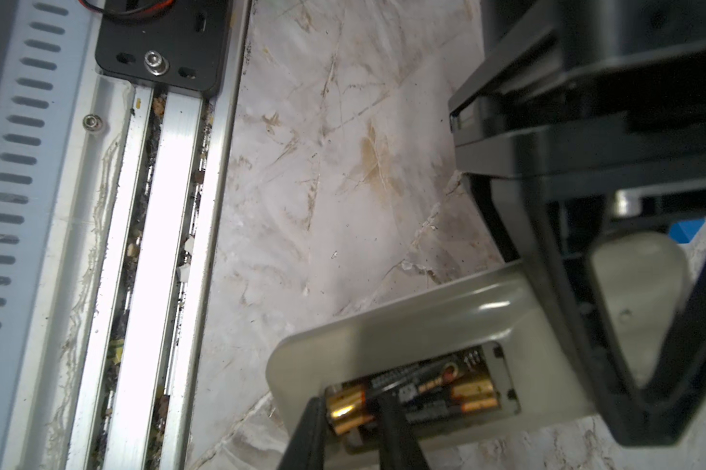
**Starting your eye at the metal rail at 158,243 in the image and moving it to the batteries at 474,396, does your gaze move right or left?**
right

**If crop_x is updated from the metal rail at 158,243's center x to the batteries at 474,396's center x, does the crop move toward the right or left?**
right

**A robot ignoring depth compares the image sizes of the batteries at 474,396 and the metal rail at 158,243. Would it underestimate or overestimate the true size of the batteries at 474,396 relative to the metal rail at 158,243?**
overestimate

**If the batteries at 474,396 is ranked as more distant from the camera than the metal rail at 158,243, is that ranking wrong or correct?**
wrong

